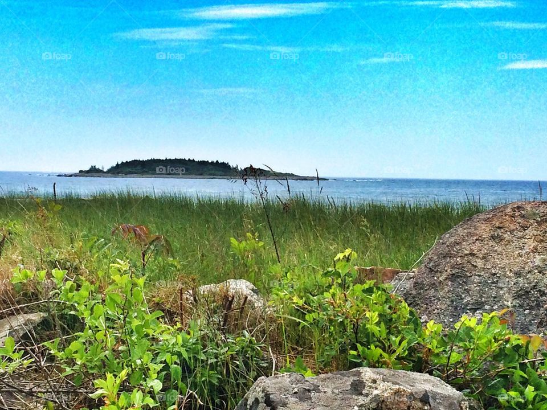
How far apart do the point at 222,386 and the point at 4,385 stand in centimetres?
111

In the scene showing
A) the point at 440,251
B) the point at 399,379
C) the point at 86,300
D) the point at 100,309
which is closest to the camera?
the point at 399,379

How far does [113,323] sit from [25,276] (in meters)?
0.62

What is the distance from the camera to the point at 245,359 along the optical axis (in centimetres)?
259

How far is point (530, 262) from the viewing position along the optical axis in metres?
3.00

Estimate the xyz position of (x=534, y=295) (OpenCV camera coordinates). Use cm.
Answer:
(148, 52, 285)

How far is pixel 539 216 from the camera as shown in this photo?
10.8 feet

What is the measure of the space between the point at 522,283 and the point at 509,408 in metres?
0.94

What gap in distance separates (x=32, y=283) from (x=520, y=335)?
3.25 m

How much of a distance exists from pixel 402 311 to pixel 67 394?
1717mm

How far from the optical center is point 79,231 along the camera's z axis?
241 inches

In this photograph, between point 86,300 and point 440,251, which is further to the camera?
point 440,251

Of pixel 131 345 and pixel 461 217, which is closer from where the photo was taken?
pixel 131 345

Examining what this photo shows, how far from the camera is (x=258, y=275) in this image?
4.29m

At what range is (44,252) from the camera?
4344 mm

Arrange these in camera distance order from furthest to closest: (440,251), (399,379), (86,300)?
1. (440,251)
2. (86,300)
3. (399,379)

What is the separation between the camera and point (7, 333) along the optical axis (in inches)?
120

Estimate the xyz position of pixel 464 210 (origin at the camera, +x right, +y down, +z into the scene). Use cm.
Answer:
(413, 12, 1088)

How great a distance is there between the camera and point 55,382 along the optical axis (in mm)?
2535

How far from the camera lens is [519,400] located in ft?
6.90

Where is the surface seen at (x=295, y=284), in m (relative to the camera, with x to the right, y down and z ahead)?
(0.14, 0.52, 3.31)

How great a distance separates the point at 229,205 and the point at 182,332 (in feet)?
30.8
